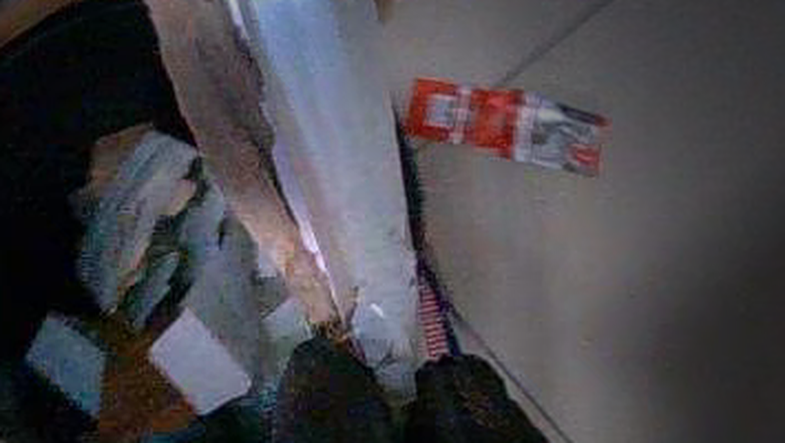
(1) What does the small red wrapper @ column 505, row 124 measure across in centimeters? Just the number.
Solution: 5.9
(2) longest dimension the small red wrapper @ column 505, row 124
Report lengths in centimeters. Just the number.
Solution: 17.1
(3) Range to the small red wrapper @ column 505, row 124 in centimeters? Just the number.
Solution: 75.6
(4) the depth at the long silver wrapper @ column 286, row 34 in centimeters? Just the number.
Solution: 8.9
